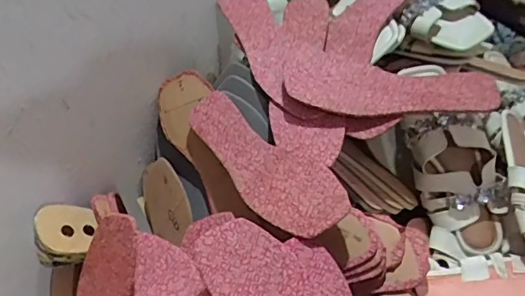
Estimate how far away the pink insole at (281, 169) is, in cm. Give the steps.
Endpoints: (191, 128), (338, 180)
True size ~ 17.3 cm
Apparent size = sqrt((338 - 191)**2 + (180 - 128)**2) = 156 px
Focal length ~ 510 px
Distance = focal length * true size / apparent size = 510 * 17.3 / 156 = 56.6 cm
